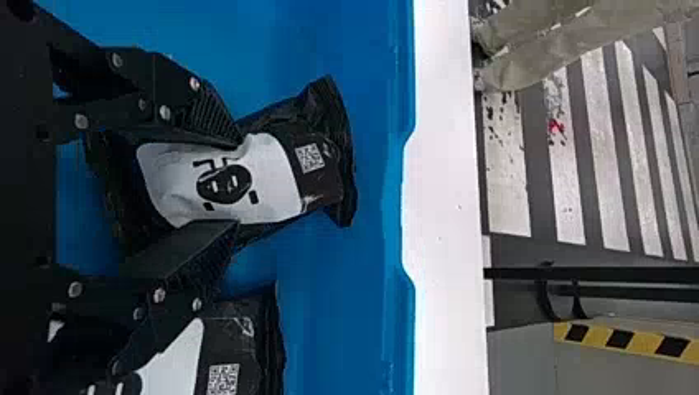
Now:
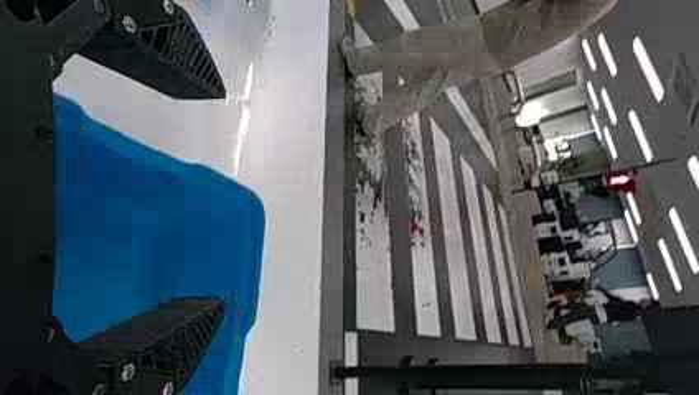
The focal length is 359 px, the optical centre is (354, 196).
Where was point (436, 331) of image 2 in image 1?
[579, 239]
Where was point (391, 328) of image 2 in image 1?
[527, 232]
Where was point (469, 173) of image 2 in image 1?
[625, 57]
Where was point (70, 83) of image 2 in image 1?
out of view
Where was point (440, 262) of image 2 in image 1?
[585, 163]
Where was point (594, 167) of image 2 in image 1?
out of view
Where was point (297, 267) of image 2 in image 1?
[449, 105]
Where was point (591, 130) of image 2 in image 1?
out of view
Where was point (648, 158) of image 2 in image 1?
out of view
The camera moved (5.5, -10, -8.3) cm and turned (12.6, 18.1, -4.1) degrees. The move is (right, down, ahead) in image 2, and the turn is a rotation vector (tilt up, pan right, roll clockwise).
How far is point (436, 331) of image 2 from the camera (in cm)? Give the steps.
Match in image 1: (579, 239)
Lens distortion: small
Without the rotation = (579, 239) rotated by (-12.6, -18.1, 4.1) degrees = (445, 323)
Shift in x = 445 - 436 = 9 px, too small to triangulate
Depth by eye ≈ 268.8 cm
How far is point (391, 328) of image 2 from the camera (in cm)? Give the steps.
Match in image 1: (527, 232)
Lens distortion: small
Without the rotation = (527, 232) rotated by (-12.6, -18.1, 4.1) degrees = (401, 316)
Shift in y = 316 - 328 = -12 px
Pixels from centre = 316 - 196 = 120 px
Depth = (focal length * move down - pixels from centre * move ahead) / shift = (359 * (-10) - 120 * (-8.3)) / (-12) = (-3590 - (-996)) / (-12) = -2594 / (-12) = 216.2 cm
